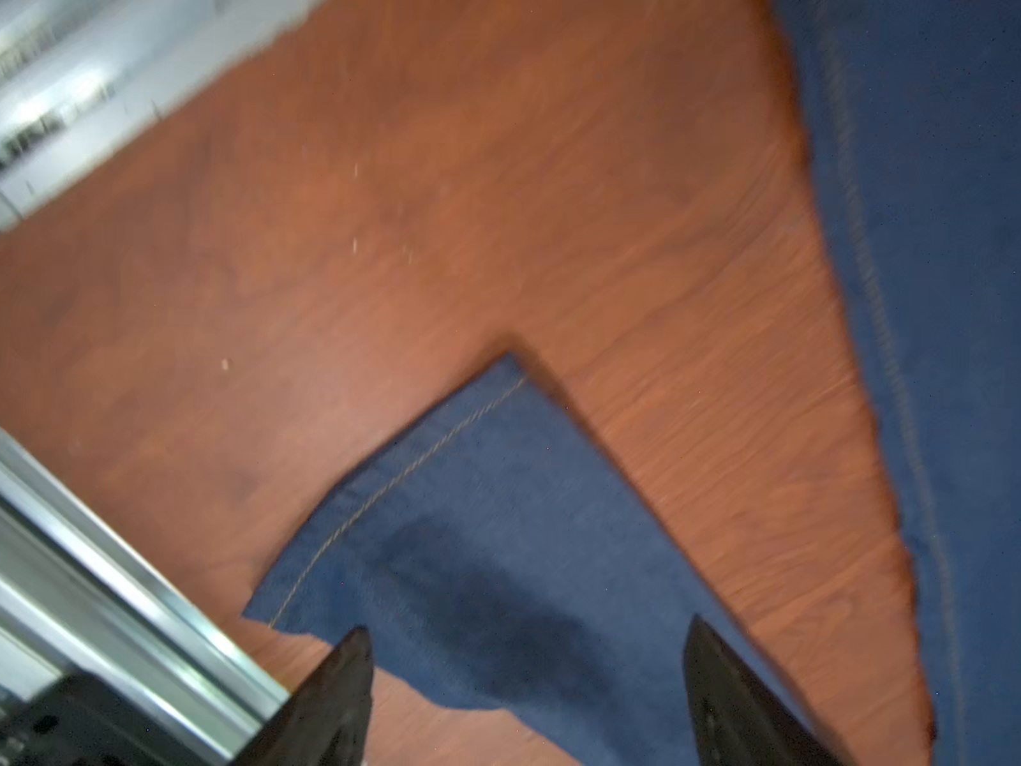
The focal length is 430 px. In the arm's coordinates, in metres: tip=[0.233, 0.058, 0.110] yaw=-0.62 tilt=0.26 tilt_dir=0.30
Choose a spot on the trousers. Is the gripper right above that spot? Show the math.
Trousers: pixel (492, 517)
Spot straight below the gripper: (488, 455)
Offset right in the image ≈ 0.001 m
Offset up in the image ≈ -0.030 m
Image right, in the arm's axes = (cos(yaw), sin(yaw)) = (cos(-0.62), sin(-0.62)) = (0.814, -0.581)
Image up, in the arm's axes = (-sin(yaw), cos(yaw)) = (0.581, 0.814)
Move = offset right × image right + offset up × image up = 0.001 × (0.814, -0.581) + (-0.030) × (0.581, 0.814) = (-0.017, -0.025) m
Target = tip + move = (0.233, 0.058) + (-0.017, -0.025) = (0.216, 0.033) m
Length of the move = √((-0.017)² + (-0.025)²) = 0.030 m
Lined up (within 0.02 m)? 0.030 ≥ 0.02, so no
